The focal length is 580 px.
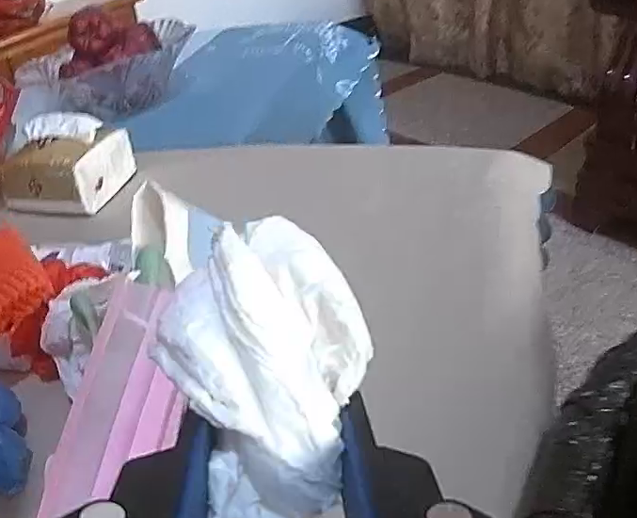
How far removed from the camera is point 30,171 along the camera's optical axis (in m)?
0.50

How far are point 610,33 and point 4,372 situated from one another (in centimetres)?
196.2

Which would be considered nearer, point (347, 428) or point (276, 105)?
point (347, 428)

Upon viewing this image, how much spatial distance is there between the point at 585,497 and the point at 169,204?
0.26 metres

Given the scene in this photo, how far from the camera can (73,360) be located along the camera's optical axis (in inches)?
12.09

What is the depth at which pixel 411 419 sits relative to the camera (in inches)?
11.20

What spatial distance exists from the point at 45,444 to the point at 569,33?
2016mm

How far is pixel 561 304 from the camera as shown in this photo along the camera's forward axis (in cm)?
105.4

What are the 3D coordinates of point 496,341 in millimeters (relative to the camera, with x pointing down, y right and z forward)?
(47, 103, 321)

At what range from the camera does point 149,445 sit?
0.23 meters

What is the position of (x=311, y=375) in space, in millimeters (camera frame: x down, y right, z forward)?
(21, -1, 104)

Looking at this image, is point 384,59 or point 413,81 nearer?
point 413,81

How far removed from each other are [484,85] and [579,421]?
205.1 centimetres

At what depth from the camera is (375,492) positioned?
8.5cm

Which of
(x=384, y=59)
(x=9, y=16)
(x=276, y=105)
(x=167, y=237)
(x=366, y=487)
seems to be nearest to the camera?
(x=366, y=487)

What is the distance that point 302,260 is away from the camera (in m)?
0.12

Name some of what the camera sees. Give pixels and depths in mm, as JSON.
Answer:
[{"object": "grey table", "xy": [394, 237], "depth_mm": 417}, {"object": "pale blue plastic sheet", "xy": [262, 76], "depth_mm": 791}, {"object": "tissue box", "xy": [71, 173], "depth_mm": 480}]

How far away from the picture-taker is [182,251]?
32.0 centimetres
